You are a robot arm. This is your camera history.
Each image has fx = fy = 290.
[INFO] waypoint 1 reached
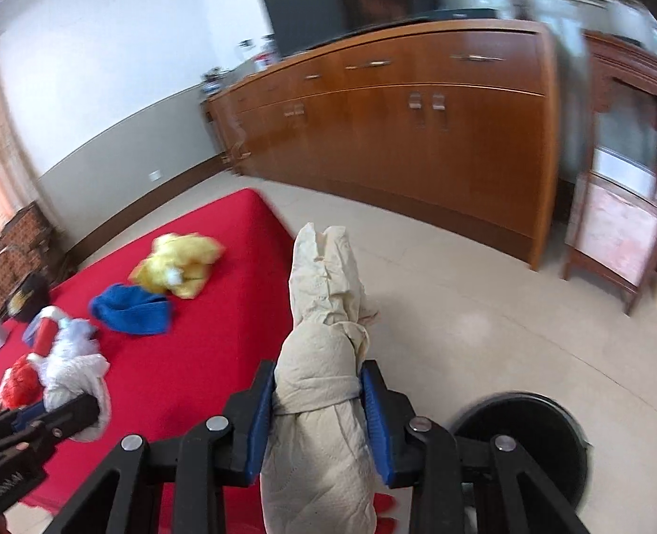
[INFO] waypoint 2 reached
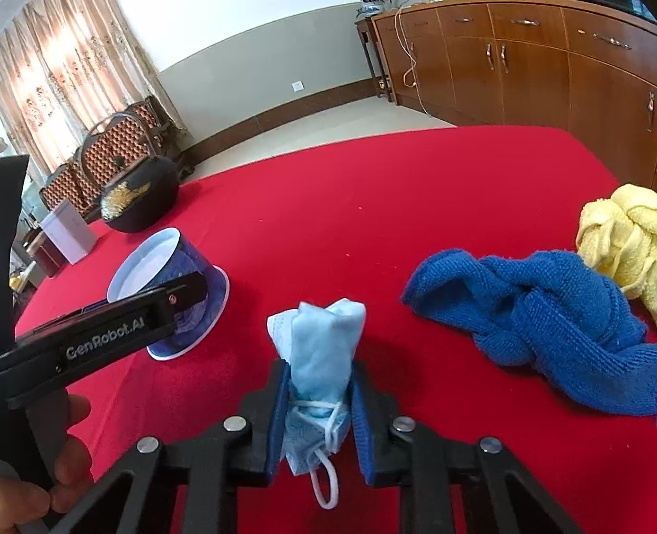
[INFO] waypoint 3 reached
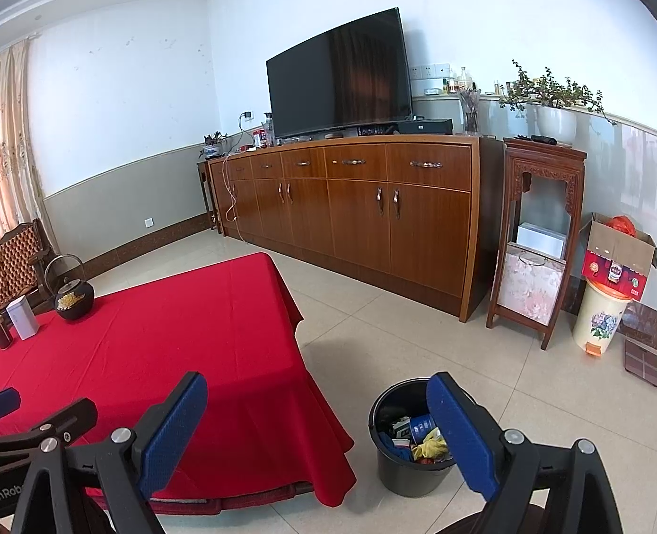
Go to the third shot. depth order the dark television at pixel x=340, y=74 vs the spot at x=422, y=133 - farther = dark television at pixel x=340, y=74
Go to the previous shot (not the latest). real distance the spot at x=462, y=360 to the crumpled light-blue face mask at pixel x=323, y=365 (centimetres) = 6.7
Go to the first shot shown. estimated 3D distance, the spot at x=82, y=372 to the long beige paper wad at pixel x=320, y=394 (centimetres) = 14.3
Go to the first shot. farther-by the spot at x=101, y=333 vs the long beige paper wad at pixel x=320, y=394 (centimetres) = 18.9
